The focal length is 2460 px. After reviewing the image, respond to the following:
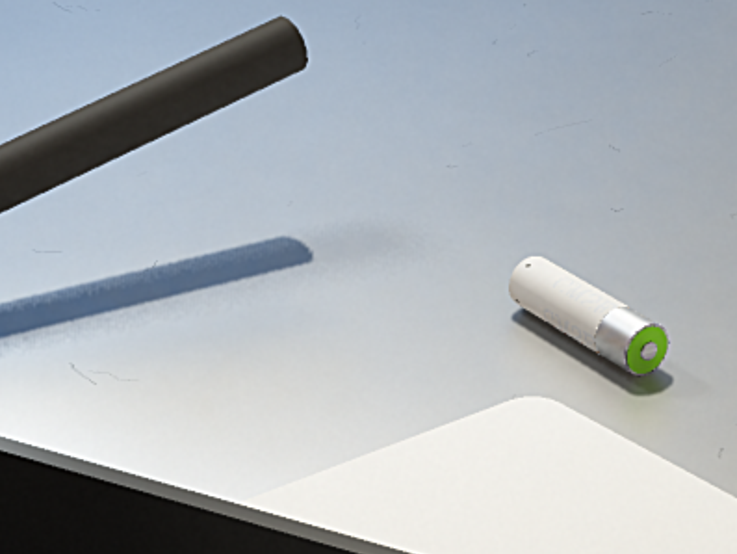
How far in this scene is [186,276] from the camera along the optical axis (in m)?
0.876

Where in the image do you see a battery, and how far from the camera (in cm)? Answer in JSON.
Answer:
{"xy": [589, 315], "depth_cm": 80.9}

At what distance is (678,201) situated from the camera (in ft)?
3.069

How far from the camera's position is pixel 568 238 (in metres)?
0.904

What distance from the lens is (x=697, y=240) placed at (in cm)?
90.2

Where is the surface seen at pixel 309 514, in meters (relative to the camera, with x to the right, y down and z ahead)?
(-0.017, 0.069, 0.718)

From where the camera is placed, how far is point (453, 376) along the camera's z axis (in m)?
0.802

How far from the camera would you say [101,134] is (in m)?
0.858

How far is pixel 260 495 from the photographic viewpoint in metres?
0.728

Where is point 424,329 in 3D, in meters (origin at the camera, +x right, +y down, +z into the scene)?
(0.019, 0.018, 0.834)

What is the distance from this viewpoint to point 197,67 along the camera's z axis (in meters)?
0.880
